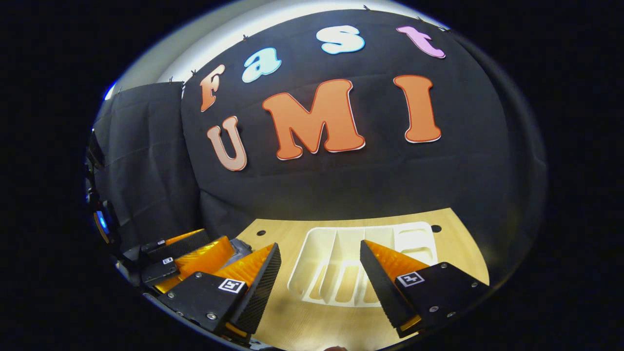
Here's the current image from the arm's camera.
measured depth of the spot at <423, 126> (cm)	41.3
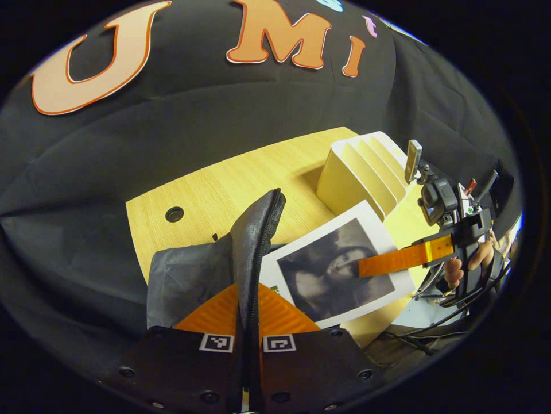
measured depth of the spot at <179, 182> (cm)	54.5
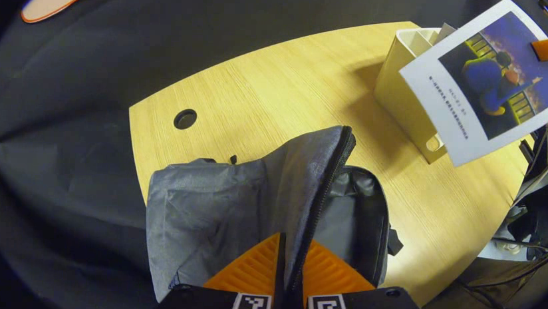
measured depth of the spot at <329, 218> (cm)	31.6
